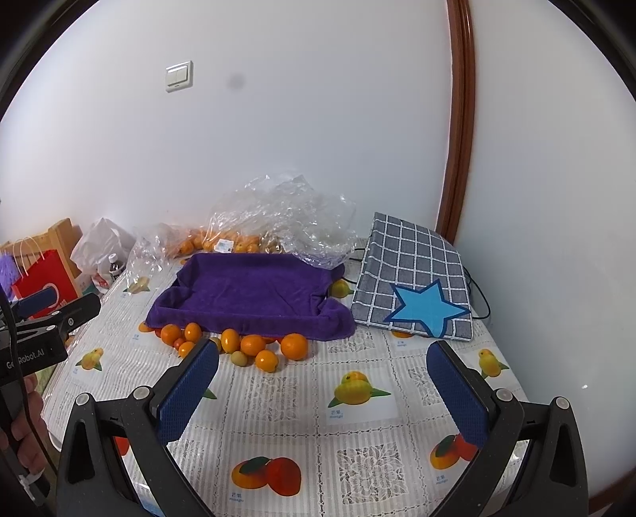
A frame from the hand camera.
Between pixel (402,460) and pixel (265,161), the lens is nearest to pixel (402,460).
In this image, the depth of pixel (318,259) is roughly 21.2 inches.
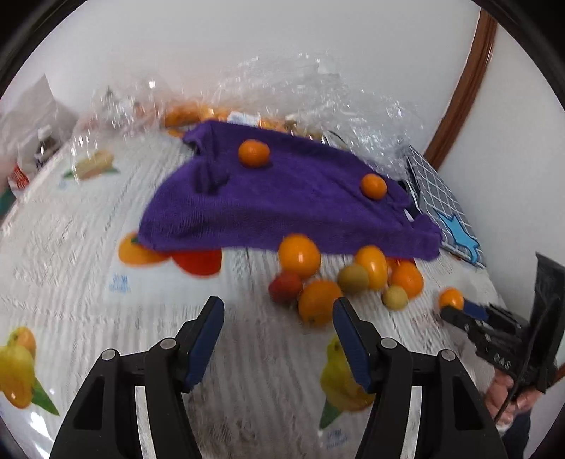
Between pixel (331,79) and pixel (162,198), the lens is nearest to pixel (162,198).
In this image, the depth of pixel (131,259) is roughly 5.2 inches.
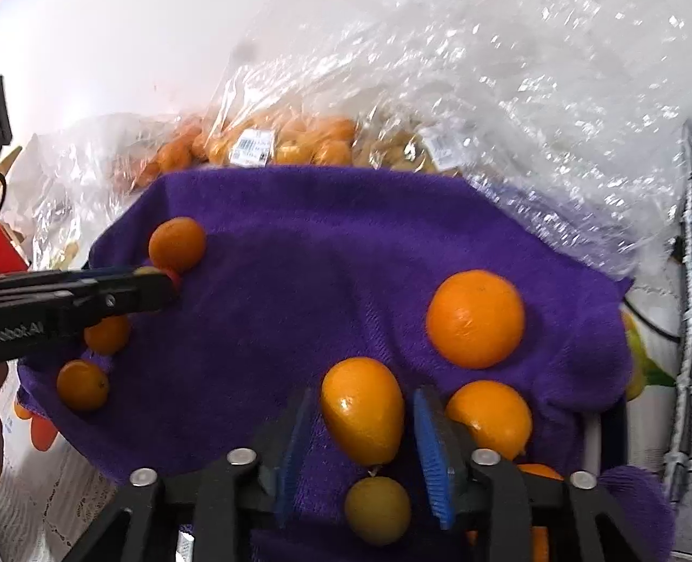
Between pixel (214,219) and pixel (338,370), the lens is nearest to pixel (338,370).
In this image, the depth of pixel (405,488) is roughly 4.3 inches.
